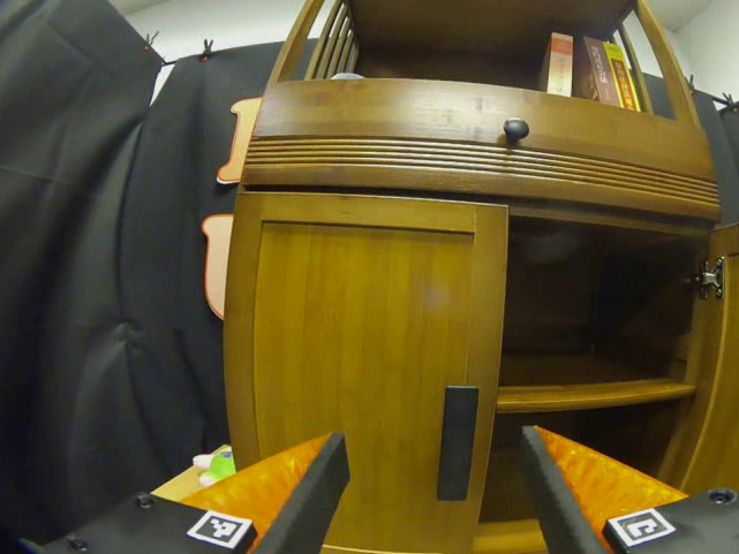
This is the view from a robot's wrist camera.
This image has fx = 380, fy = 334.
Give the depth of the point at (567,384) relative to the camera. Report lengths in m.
Looks like 0.403 m.

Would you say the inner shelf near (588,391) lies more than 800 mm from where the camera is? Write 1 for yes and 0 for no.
0

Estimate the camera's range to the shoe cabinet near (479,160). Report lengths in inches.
Approximately 13.4 in.

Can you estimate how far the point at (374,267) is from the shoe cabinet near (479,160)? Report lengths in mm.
I get 161 mm.

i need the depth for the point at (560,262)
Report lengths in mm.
Approximately 652 mm.

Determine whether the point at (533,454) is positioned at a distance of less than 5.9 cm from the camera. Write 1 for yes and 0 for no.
0

